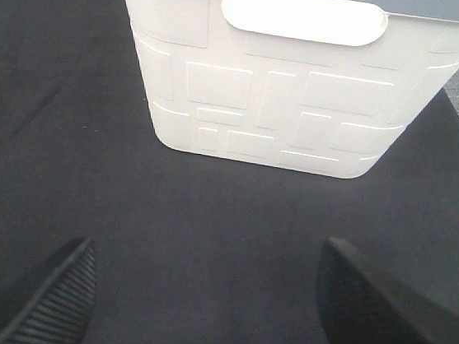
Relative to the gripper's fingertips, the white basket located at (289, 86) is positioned 0.061 m to the right, 0.019 m up and 0.184 m forward.
